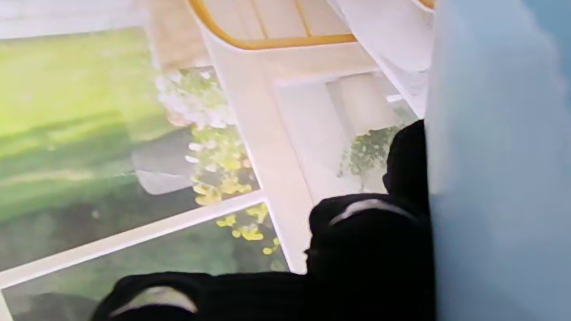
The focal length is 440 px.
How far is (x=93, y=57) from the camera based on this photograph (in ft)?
1.351

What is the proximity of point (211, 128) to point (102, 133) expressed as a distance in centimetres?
9.2

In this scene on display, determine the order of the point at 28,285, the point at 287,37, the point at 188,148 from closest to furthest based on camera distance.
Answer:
the point at 28,285, the point at 188,148, the point at 287,37

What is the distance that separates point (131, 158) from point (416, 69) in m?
0.356

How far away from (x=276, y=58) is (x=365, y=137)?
12.8cm

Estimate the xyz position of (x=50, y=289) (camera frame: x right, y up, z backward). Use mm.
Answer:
(-180, -101, -357)

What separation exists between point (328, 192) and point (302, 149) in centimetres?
5.2

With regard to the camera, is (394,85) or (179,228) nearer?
(179,228)

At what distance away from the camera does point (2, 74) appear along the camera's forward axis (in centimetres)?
38.3

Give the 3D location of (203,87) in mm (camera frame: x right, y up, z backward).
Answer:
(-75, 68, -442)

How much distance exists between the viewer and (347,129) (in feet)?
1.609

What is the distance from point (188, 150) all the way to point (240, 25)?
0.149 meters

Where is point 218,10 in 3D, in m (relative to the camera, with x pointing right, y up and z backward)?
(-0.064, 0.149, -0.474)

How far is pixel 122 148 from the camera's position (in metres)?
0.397

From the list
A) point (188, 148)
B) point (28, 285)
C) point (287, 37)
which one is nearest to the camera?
point (28, 285)

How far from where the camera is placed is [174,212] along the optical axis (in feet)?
1.299

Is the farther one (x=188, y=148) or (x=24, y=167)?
(x=188, y=148)

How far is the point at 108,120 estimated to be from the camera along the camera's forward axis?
1.313 ft

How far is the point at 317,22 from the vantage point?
519 millimetres

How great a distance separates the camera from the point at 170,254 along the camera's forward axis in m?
0.386

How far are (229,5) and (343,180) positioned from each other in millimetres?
215

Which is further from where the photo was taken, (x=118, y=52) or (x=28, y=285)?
(x=118, y=52)

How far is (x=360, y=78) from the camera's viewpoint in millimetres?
519
